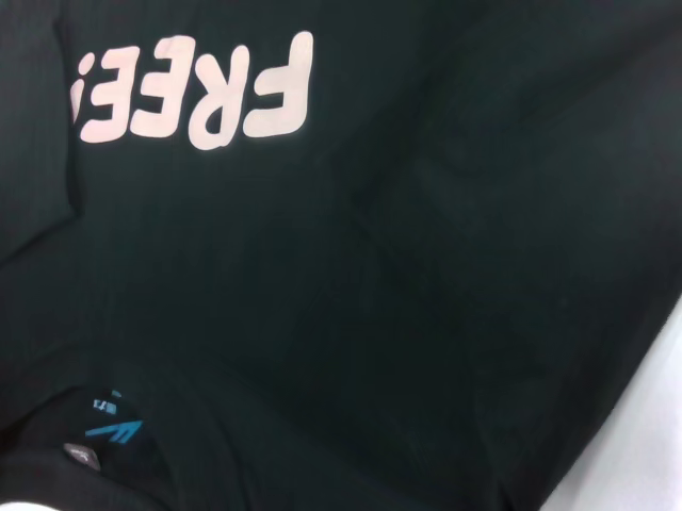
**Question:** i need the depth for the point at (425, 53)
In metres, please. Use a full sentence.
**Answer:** The distance from the camera to the point at (425, 53) is 0.253 metres.

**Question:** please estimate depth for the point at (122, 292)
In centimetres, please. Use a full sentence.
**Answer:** The estimated depth of the point at (122, 292) from the camera is 31.6 centimetres.

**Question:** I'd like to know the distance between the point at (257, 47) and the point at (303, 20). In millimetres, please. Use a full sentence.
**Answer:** The actual distance between the point at (257, 47) and the point at (303, 20) is close to 26 millimetres.

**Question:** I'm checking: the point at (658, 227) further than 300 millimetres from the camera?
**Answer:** No.

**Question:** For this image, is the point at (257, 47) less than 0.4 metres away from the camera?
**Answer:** Yes.

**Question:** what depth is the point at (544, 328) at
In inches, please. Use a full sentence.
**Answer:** The point at (544, 328) appears at a camera distance of 8.3 inches.

